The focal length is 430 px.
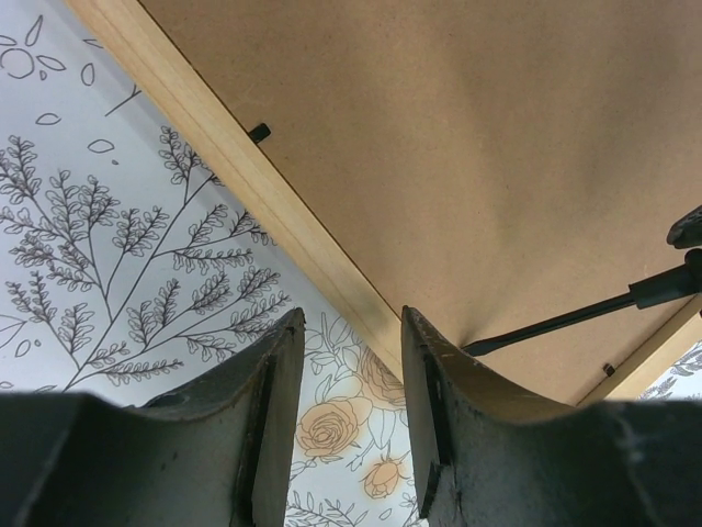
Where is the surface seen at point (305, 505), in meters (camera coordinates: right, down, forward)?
(-0.023, 0.105, 0.186)

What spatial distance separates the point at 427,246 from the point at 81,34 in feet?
0.42

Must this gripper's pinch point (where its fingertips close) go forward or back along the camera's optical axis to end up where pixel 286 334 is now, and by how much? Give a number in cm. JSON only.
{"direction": "back", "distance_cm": 3.3}

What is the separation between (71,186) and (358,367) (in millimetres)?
120

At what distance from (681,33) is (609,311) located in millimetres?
121

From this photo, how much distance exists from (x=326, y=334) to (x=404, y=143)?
78 millimetres

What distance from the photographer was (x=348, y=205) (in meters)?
0.15

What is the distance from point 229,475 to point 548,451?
0.144ft

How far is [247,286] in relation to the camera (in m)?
0.16

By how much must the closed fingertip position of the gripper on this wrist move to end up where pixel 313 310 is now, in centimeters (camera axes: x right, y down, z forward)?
(-1.5, -0.2, 1.6)

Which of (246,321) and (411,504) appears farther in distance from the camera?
(411,504)

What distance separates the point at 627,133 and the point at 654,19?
0.04m

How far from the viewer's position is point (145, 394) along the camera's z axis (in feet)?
0.51

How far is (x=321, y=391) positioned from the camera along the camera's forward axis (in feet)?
0.57

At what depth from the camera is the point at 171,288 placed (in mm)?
149

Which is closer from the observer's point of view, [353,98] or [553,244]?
[353,98]

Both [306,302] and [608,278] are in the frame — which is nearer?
[306,302]

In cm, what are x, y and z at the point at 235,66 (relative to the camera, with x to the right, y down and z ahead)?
(-3.8, -6.1, 13.1)

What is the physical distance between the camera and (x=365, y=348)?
175mm

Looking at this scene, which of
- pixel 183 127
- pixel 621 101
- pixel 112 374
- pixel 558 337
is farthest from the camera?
pixel 558 337

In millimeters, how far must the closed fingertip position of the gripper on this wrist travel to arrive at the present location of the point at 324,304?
20

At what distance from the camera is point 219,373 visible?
0.295ft

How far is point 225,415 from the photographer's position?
0.199 ft

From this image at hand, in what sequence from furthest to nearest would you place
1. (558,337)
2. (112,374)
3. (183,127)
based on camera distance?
(558,337)
(112,374)
(183,127)

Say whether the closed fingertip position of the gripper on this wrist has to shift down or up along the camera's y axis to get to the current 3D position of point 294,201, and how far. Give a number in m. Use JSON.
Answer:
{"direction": "up", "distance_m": 0.040}

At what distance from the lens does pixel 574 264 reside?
7.24 inches

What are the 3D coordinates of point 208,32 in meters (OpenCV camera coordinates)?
(-0.044, -0.069, 0.127)
